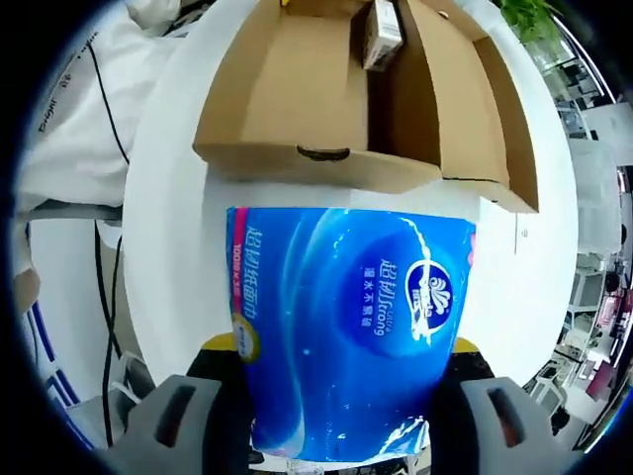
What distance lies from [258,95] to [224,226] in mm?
143

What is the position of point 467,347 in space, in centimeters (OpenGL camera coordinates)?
(6.6, -5.3, -7.6)

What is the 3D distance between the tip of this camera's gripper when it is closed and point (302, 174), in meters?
0.119

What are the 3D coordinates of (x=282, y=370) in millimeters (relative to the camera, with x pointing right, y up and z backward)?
(-18, -46, -62)

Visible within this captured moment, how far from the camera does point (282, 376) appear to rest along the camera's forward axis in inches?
2.42

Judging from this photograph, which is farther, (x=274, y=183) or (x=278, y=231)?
(x=274, y=183)

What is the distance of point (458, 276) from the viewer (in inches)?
2.39

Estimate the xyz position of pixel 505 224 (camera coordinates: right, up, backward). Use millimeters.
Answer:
(269, 26, -240)

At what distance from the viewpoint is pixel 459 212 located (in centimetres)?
22.0

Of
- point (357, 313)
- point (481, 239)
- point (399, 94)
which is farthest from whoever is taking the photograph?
point (481, 239)

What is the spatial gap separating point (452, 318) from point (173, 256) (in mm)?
236

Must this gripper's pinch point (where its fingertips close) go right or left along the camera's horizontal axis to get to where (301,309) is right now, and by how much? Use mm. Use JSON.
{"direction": "left", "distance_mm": 21}

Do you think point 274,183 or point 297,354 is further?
point 274,183

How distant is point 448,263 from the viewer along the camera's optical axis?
60mm

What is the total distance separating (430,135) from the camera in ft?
0.402

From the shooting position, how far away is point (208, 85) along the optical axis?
0.163 meters

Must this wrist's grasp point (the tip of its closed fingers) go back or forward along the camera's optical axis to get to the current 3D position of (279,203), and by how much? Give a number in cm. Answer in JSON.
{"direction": "forward", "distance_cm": 6.0}

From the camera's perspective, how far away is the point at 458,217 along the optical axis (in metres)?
0.221

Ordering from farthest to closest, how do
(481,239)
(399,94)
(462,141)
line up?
1. (481,239)
2. (399,94)
3. (462,141)

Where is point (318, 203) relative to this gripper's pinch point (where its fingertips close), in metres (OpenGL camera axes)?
(-0.024, 0.090, -0.066)

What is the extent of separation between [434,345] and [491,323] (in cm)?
30.6

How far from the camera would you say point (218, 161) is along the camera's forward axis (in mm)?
120

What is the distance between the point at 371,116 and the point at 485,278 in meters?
0.261

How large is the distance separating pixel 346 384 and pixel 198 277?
18.4 cm

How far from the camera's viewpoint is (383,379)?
59mm

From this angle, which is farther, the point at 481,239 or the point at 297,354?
the point at 481,239

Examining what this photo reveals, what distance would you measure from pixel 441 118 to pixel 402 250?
116 mm
